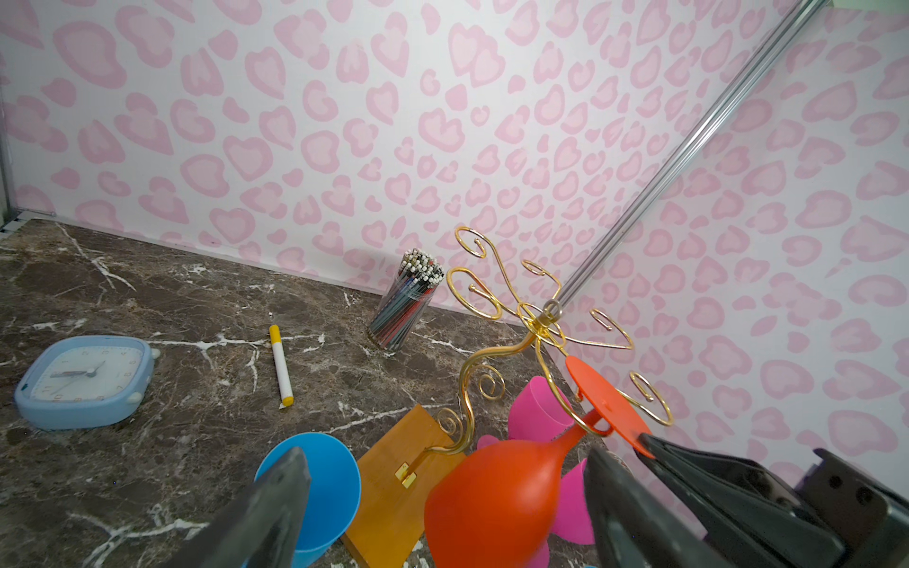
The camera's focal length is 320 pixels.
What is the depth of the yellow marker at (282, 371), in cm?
52.4
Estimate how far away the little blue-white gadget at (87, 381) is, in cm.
34.1
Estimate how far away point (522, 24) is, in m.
0.564
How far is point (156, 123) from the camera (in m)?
0.486
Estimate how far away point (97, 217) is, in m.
0.535
